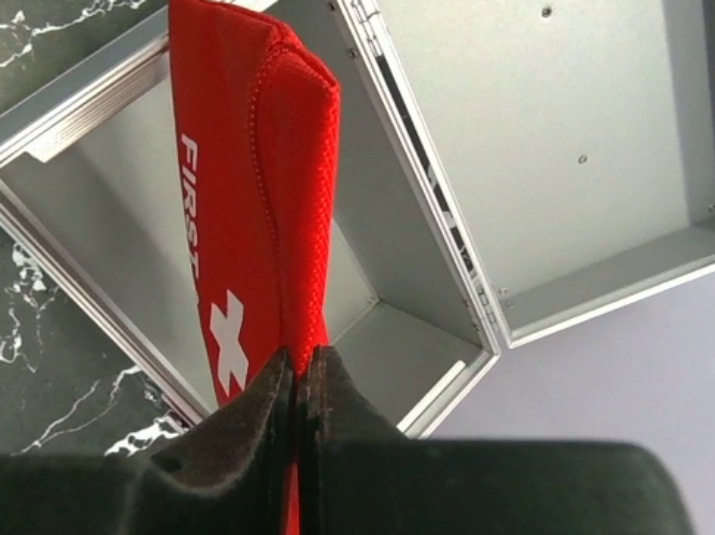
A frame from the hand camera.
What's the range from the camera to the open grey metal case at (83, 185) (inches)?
12.0 in
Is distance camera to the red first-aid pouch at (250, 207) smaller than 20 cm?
Yes
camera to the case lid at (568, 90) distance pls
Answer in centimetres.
31.7 cm
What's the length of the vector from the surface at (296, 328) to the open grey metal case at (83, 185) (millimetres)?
225 mm
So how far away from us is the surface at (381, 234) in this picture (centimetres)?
39.0 cm
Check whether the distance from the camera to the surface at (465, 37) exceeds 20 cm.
Yes
